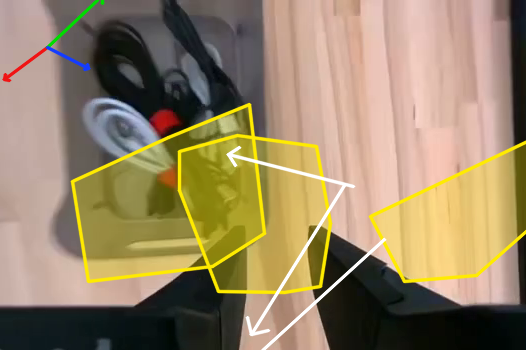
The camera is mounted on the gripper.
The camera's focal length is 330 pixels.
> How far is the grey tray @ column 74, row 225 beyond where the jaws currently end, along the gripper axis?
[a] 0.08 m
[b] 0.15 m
[b]
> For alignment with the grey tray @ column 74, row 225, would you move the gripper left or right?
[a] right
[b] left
[b]
